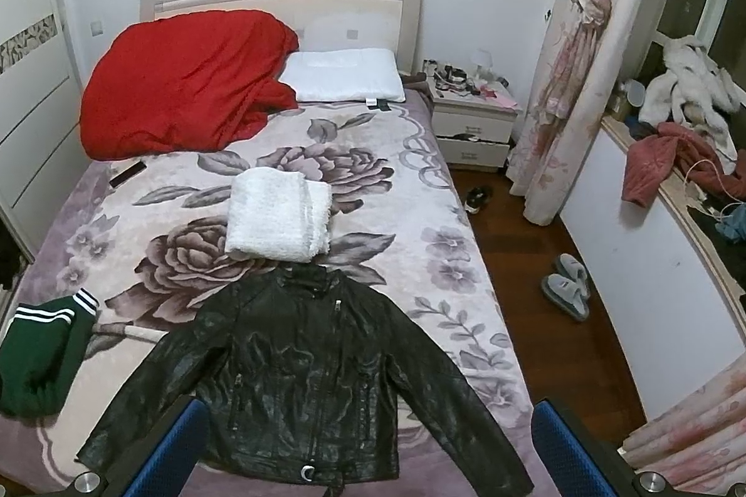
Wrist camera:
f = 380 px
Prompt: Relative to where the white pillow at (343, 75) is, is the white garment at (280, 214) closer to the lens or farther from it?
Response: Closer.

Prompt: Does sliding the black garment at (298, 358) across to the nightstand at (472, 126) bring it closer to the camera or take it farther from the camera?
Response: Farther.

Prompt: which direction does the nightstand at (472, 126) need to be dragged to reach the white garment at (280, 214), right or left?
Response: Left.

Prompt: Toward the white garment at (280, 214), does the black garment at (298, 358) need to move up or down in the image?
Response: Up.

Prompt: Taking the black garment at (298, 358) as reference, does the nightstand at (472, 126) lie to the right or left of it in the picture?
Response: Right.

Prompt: In image coordinates, must the nightstand at (472, 126) move up or down to reach the white garment at (280, 214)?
Response: Down.

